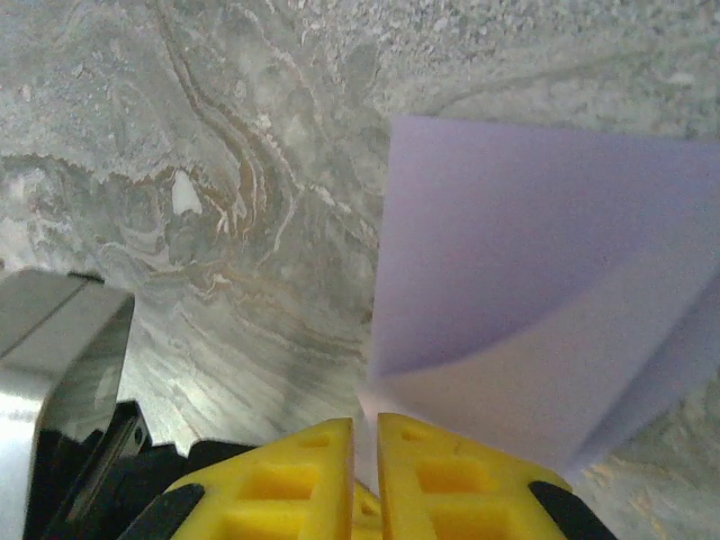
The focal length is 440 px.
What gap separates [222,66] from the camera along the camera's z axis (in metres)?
0.146

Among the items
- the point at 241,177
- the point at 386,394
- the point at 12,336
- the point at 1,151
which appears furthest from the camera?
the point at 1,151

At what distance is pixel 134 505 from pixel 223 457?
0.026m

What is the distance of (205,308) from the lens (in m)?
0.182

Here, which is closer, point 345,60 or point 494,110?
point 494,110

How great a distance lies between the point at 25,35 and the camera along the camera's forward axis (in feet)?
0.819

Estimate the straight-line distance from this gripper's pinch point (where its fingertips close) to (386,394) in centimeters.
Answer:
3.5

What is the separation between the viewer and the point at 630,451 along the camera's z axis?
3.49 inches

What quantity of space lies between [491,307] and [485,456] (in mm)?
39

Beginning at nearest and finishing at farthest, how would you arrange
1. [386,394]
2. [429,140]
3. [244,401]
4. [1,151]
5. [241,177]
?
[429,140] < [386,394] < [241,177] < [244,401] < [1,151]

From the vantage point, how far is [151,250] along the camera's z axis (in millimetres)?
203

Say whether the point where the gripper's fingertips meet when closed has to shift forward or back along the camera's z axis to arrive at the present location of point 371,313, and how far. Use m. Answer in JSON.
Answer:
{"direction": "forward", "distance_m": 0.032}

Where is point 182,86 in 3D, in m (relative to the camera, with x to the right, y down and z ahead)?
(-0.067, -0.069, 0.163)

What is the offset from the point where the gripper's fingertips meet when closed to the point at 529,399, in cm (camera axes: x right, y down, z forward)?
(3.7, -0.6, 0.7)

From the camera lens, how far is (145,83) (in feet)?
0.587

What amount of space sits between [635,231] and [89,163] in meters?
0.248

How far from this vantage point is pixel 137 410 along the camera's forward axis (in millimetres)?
156

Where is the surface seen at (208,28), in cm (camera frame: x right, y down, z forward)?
(-5.2, -8.2, 14.7)

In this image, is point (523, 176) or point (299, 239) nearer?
point (523, 176)

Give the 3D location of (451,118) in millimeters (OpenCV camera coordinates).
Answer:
(20, -34, 99)

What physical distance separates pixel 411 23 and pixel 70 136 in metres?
0.219

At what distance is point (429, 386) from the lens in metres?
0.118

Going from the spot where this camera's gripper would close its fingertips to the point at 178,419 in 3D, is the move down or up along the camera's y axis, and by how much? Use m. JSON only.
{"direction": "down", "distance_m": 0.039}

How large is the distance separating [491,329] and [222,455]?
0.089m

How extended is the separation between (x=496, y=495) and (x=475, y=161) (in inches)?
2.65

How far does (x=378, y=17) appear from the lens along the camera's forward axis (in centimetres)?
10.6

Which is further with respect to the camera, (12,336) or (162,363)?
(162,363)
